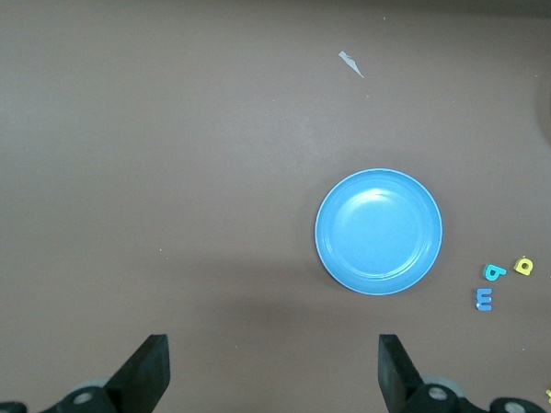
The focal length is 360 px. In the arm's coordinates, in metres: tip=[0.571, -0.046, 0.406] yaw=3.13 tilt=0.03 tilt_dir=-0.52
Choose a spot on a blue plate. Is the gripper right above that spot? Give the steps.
Blue plate: at (379, 218)
Spot straight below the gripper: (297, 227)
Error right in the image ≈ 0.131 m
Error up in the image ≈ 0.014 m
Image right, in the arm's axes = (cos(yaw), sin(yaw)) = (cos(3.13), sin(3.13)) = (-1.000, 0.012)
Image up, in the arm's axes = (-sin(yaw), cos(yaw)) = (-0.012, -1.000)
Move = error right · image right + error up · image up = 0.131 · (-1.000, 0.012) + 0.014 · (-0.012, -1.000) = (-0.131, -0.012) m
New position = tip + move = (0.571, -0.046) + (-0.131, -0.012) = (0.440, -0.058) m
Length of the move = √((-0.131)² + (-0.012)²) = 0.132 m
Lined up (within 0.02 m)? 0.132 ≥ 0.02, so no
